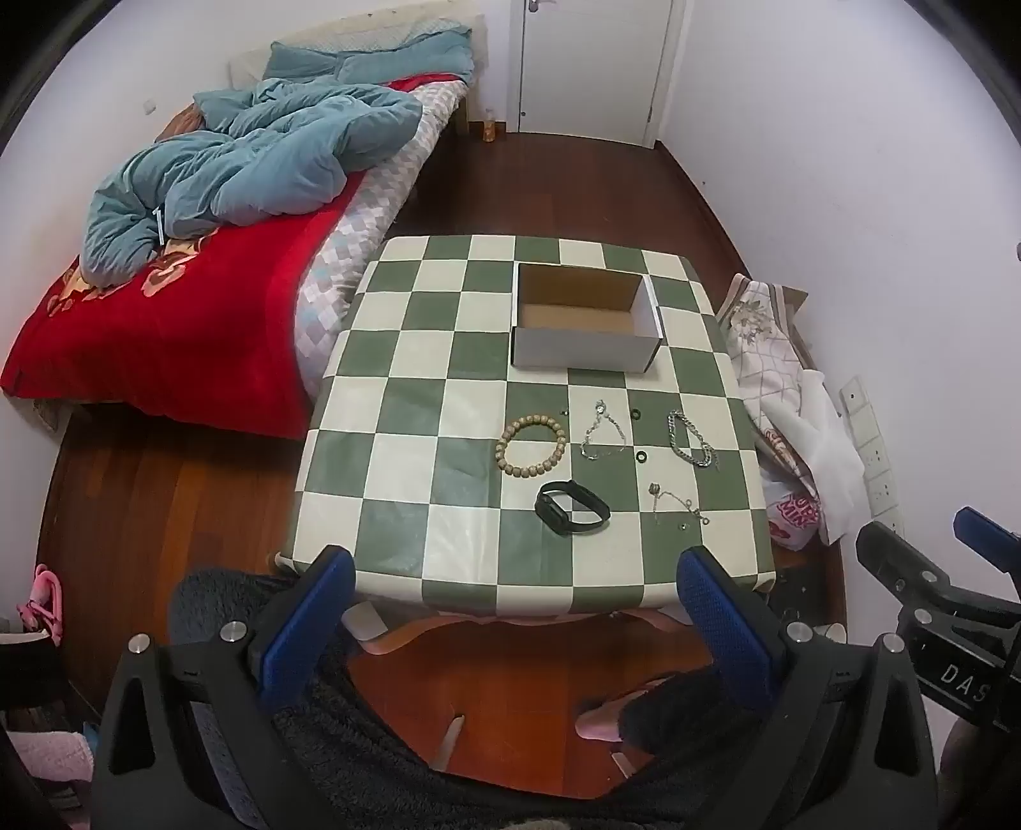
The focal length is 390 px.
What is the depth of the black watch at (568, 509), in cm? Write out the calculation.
Physical size ≈ 5.6 cm
Edge pixels: (552, 529), (587, 488)
Apparent size = √((587 − 552)² + (529 − 488)²) = 54 px
Depth = focal length × physical size / apparent size = 390 × 5.6 / 54 = 40.4 cm
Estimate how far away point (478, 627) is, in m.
0.737
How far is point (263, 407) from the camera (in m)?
0.613
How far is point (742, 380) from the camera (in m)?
0.814
